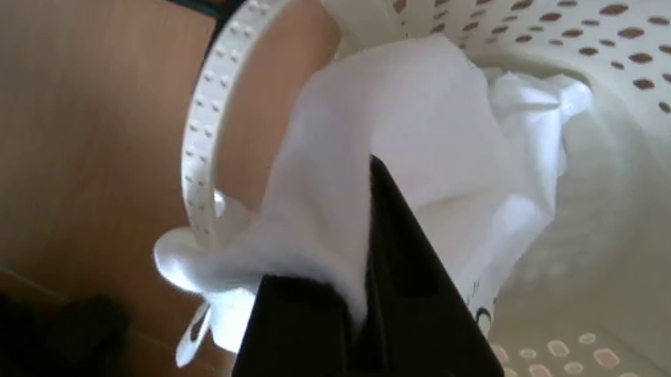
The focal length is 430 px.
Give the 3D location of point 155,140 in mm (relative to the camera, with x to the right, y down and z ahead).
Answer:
(-247, -65, 577)

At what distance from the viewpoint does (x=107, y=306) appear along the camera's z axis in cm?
54.9

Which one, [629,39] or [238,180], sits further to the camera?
[238,180]

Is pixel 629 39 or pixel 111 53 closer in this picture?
pixel 629 39

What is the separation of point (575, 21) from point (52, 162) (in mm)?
657

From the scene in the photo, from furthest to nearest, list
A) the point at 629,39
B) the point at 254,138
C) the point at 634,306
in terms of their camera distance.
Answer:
the point at 254,138, the point at 634,306, the point at 629,39

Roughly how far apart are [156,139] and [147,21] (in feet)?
0.517

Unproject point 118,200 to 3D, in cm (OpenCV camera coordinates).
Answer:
(-30.8, 1.7, 59.2)

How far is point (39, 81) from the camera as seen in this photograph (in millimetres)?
581

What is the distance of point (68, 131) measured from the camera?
1.923 ft

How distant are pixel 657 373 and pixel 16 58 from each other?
839 millimetres

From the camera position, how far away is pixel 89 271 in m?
0.609

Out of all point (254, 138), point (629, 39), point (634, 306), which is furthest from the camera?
point (254, 138)

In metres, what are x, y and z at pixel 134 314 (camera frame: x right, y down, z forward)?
(-0.292, 0.183, 0.609)

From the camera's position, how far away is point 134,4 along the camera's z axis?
55.6 centimetres

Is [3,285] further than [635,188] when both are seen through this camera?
Yes

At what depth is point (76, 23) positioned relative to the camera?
1.856 feet

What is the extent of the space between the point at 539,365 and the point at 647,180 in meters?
0.228

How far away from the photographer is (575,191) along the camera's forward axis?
511 mm

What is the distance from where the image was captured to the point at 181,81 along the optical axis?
1.848 feet

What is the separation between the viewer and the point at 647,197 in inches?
18.88

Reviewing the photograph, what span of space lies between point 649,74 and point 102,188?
2.143 feet

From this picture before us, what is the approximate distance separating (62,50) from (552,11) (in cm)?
59.8
